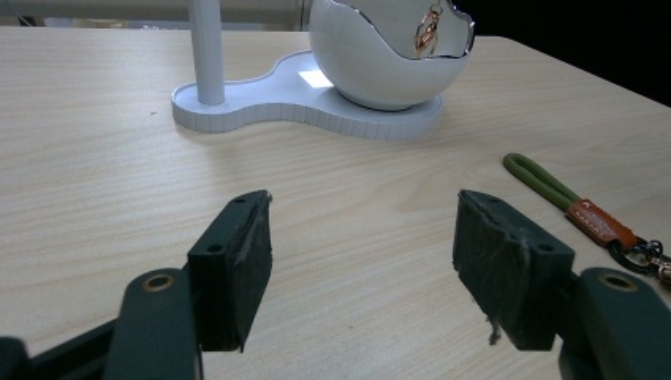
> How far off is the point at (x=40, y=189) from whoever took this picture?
18.2 centimeters
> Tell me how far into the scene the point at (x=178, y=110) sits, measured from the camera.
24.8 centimeters
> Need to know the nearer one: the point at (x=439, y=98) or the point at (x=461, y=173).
the point at (x=461, y=173)
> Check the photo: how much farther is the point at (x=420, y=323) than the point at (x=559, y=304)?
9.2 centimeters
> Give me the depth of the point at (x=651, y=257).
21.1 centimeters
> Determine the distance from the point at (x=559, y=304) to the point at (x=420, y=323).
10.0 centimeters
